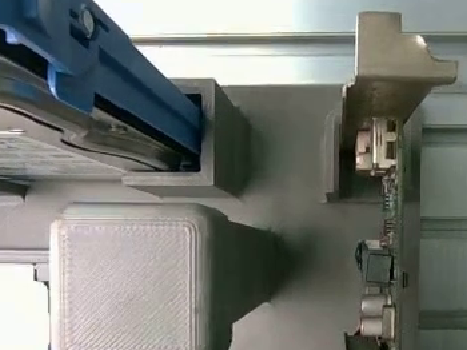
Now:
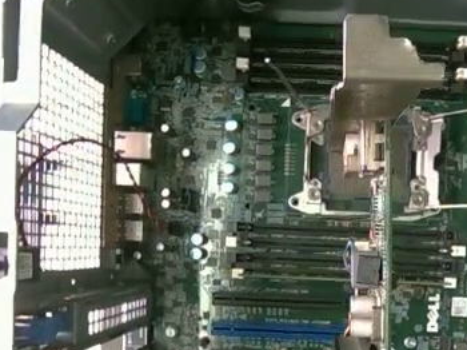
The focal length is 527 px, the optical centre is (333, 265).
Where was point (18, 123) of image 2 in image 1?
out of view
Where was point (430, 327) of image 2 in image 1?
out of view
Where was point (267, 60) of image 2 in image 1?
out of view
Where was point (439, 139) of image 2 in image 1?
out of view
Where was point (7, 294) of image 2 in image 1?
out of view
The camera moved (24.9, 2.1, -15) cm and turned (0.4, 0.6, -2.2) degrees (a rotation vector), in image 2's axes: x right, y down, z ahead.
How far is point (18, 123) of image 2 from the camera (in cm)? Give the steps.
In image 1: out of view, so can't triangulate
Estimated depth ≈ 21.3 cm
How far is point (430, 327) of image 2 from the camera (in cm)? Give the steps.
In image 1: out of view, so can't triangulate
Estimated depth ≈ 35.9 cm
